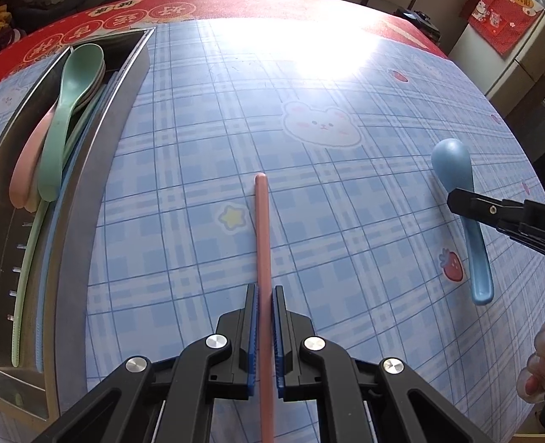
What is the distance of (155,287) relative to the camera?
0.12 metres

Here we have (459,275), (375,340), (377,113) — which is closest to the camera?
(375,340)

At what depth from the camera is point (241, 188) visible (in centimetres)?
15.4

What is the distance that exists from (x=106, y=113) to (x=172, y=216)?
73 millimetres

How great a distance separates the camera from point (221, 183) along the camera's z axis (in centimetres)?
15.3

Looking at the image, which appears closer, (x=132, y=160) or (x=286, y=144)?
(x=132, y=160)

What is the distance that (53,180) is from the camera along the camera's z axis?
11.6 cm

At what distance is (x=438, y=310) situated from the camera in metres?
0.14

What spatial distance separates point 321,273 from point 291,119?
0.12 meters

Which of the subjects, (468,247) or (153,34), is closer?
(468,247)

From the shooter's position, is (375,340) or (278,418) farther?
(375,340)

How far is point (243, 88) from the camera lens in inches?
7.72

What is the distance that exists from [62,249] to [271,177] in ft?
0.41

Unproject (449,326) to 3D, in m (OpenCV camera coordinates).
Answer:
(0.127, 0.073, 0.141)

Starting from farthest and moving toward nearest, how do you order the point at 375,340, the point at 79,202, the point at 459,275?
the point at 459,275, the point at 375,340, the point at 79,202

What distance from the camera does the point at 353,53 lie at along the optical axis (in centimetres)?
27.2

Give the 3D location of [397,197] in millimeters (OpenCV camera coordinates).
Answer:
(94, -18, 177)

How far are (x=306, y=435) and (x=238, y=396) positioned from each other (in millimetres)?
74

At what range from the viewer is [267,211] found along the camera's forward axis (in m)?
0.15

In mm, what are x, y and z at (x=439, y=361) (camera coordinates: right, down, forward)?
(114, 93, 129)

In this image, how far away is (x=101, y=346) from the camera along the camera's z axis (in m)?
0.10

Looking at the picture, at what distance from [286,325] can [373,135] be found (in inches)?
6.96

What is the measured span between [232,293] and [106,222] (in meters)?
0.09
